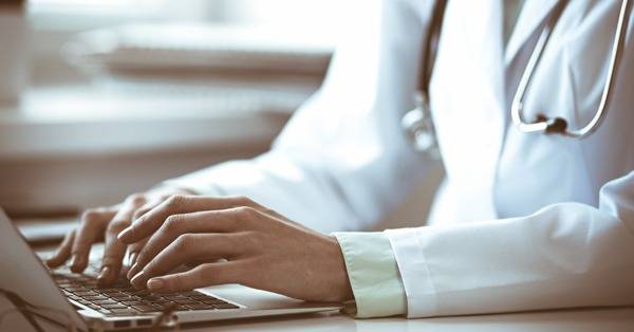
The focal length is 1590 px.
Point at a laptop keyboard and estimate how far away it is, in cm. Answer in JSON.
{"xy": [133, 298], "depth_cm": 98.4}
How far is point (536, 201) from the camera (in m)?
1.182
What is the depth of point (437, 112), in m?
1.322
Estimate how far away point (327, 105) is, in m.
1.473
